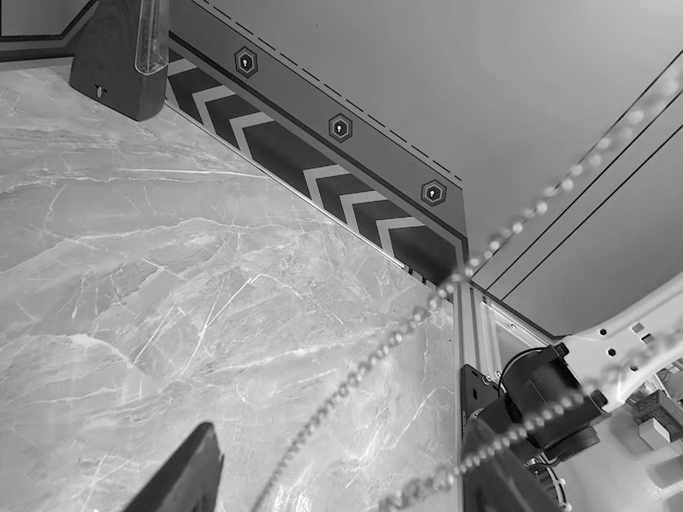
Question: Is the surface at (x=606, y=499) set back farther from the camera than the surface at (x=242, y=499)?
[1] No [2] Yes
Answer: 2

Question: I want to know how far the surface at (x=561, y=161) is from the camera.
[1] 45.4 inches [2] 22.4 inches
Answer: 2

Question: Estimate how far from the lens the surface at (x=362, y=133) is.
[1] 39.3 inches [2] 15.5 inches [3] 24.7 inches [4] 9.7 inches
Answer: 3

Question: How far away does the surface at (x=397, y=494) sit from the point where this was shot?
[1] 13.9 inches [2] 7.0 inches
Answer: 1

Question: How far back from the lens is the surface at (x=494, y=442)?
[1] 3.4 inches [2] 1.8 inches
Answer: 1

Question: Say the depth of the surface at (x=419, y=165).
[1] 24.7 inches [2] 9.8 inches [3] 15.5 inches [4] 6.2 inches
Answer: 1

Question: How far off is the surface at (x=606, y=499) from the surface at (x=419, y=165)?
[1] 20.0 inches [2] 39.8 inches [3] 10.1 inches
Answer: 1

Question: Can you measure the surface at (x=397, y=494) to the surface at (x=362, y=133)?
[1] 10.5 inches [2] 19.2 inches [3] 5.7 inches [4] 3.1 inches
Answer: 2

